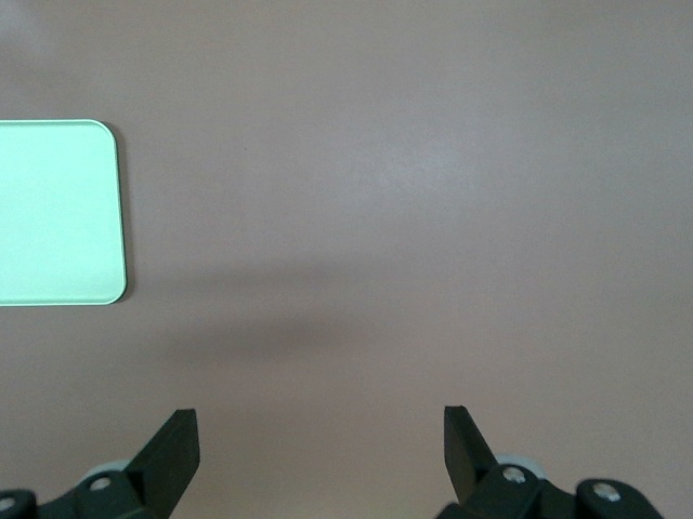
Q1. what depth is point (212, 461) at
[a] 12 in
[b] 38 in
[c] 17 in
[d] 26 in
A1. d

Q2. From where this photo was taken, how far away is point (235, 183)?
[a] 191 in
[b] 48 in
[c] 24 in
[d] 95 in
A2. c

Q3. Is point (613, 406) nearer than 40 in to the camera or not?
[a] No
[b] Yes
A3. b

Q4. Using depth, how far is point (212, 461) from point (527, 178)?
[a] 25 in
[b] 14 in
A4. a

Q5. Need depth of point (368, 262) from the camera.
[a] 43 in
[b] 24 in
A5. b

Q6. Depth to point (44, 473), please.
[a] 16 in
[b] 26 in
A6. b

